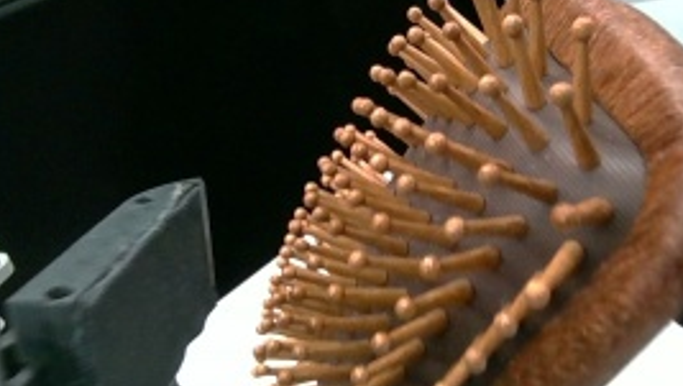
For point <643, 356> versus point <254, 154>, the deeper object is point <254, 154>.
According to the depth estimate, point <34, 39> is 45 inches from the camera.
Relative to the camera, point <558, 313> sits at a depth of 3 inches.
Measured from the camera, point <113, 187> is 51 inches away.
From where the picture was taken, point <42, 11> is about 45 inches away.
